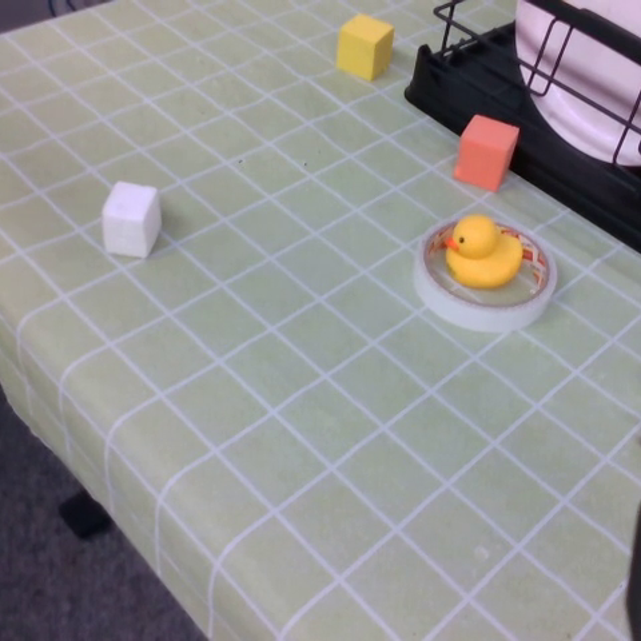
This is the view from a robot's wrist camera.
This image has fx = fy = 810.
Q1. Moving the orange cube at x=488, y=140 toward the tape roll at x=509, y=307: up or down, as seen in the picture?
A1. Down

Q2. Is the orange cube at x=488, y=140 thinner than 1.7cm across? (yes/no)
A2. No

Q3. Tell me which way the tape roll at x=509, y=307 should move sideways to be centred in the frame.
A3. Left

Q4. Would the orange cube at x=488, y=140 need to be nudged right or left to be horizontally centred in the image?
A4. Left

